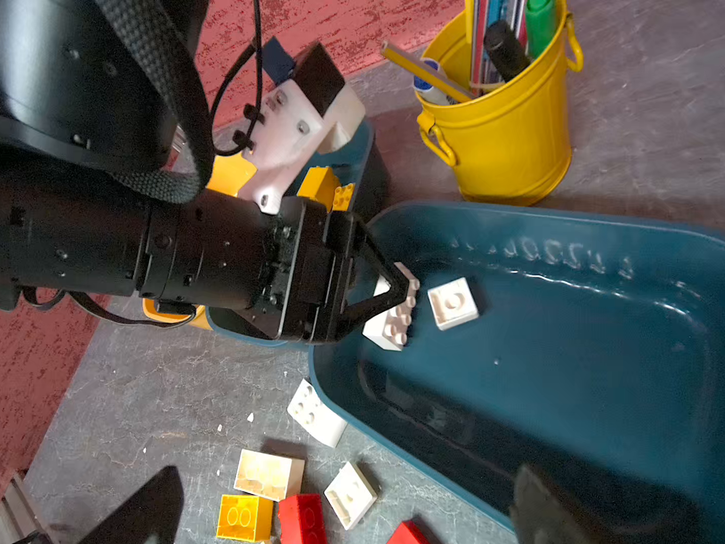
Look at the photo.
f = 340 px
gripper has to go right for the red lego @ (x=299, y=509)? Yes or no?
no
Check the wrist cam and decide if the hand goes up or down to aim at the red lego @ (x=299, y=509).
down
